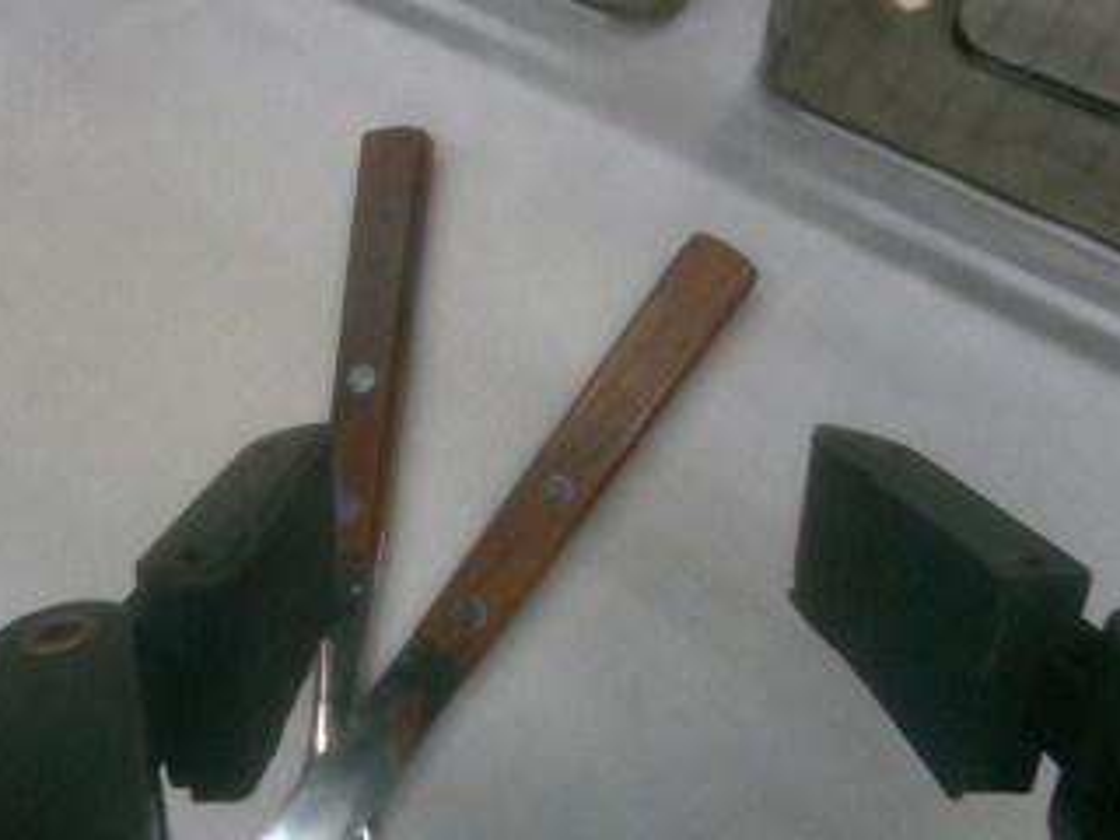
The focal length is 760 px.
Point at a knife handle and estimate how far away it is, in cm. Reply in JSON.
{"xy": [705, 288], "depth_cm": 15.1}
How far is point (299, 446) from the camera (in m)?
0.09
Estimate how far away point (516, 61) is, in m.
0.18
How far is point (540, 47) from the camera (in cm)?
18.6
